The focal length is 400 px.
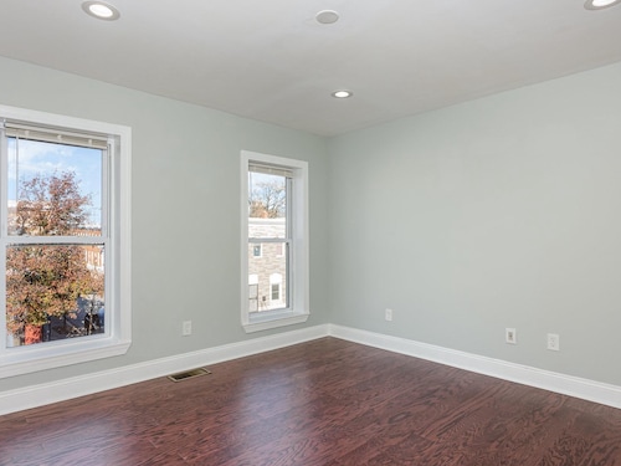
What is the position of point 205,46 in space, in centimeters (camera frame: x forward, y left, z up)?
(269, 70, 124)

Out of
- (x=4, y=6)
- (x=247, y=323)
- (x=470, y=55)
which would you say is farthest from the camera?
(x=247, y=323)

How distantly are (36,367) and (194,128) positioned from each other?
7.80ft

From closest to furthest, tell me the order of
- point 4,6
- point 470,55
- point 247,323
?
1. point 4,6
2. point 470,55
3. point 247,323

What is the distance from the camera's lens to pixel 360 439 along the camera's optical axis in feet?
8.20

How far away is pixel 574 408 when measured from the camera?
2946 mm

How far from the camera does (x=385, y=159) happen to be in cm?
453

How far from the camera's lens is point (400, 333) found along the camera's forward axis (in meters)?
4.36

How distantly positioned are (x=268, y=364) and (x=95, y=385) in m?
1.51

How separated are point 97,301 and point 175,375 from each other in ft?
3.10

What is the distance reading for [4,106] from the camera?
283 cm

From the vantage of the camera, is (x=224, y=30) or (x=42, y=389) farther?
(x=42, y=389)

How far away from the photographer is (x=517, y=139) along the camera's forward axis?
3.51 m

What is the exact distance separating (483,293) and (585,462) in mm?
1625

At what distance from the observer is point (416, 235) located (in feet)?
13.9

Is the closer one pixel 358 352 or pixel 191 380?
pixel 191 380

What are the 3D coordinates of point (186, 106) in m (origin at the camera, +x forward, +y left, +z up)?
(3.82, 1.17, 1.20)

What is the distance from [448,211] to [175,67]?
2.75m

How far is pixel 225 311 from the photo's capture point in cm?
408

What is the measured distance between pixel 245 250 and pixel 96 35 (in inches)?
92.2

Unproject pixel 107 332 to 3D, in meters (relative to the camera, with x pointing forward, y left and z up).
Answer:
(3.49, 1.77, -0.87)

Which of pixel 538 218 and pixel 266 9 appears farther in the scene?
pixel 538 218

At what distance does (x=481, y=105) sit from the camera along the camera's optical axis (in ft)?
12.3
